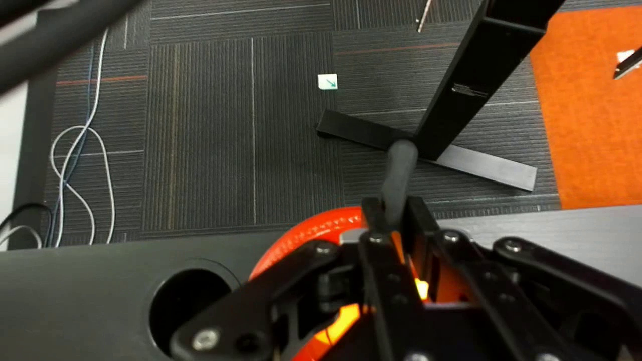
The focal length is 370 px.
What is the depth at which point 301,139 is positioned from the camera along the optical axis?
1093 mm

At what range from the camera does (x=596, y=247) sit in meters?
0.30

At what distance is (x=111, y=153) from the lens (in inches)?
43.86

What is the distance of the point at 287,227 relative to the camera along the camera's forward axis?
1.04 meters

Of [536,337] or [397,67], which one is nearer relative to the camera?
[536,337]

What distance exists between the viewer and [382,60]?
1136mm

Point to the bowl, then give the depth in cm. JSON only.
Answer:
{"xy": [305, 231], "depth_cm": 26.6}

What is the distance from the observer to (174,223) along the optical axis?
106.1cm

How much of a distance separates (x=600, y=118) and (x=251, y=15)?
1.10 metres

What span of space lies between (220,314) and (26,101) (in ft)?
4.39

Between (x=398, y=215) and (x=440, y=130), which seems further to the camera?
(x=440, y=130)

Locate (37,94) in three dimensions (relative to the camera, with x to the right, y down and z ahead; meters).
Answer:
(-0.870, -0.265, 1.120)

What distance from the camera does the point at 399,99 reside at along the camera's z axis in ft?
3.63

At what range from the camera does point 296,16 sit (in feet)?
3.89

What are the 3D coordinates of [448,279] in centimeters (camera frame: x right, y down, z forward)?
(3.7, 2.9, 11.0)

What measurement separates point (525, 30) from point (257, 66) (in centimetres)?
85.5

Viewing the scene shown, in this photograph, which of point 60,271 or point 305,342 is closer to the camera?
point 305,342

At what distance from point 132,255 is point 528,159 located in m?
1.05
